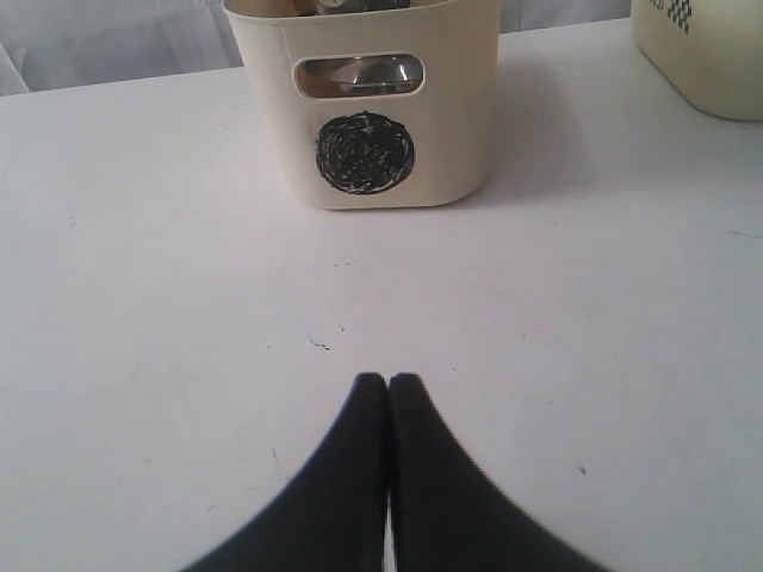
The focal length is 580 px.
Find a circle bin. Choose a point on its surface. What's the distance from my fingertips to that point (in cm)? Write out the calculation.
Where the fingertips would meet: pixel (387, 416), depth ≈ 12.0 cm
Circle bin: pixel (374, 100), depth ≈ 36.3 cm
Ahead = object depth - fingertip depth = 36.3 - 12.0 = 24.3 cm
Right of the fingertips ≈ -0.4 cm
Down from the fingertips ≈ -13.0 cm
Straight-line distance = √(ahead² + right² + down²) = √(24.3² + (-0.4)² + (-13.0)²) = 27.6 cm
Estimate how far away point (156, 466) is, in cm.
28.2
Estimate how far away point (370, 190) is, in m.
0.412
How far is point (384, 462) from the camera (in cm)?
8.8
